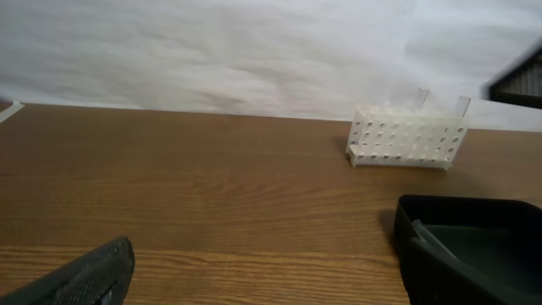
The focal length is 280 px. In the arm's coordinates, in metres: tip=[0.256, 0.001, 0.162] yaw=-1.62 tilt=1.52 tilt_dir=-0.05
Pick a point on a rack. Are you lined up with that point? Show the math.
Rack: pixel (406, 140)
Where the gripper would land, going straight down: below the image
Error right in the image ~ 0.235 m
Error up in the image ~ 0.349 m
Image right, in the arm's axes = (cos(yaw), sin(yaw)) = (cos(-1.62), sin(-1.62)) = (-0.049, -0.999)
Image up, in the arm's axes = (-sin(yaw), cos(yaw)) = (0.999, -0.049)
Move = error right * image right + error up * image up = 0.235 * (-0.049, -0.999) + 0.349 * (0.999, -0.049) = (0.337, -0.252) m
Goal = tip + move = (0.256, 0.001) + (0.337, -0.252) = (0.593, -0.251) m
Length of the move = sqrt(0.337**2 + (-0.252)**2) = 0.421 m
Lined up (within 0.02 m)? 0.421 >= 0.02, so no
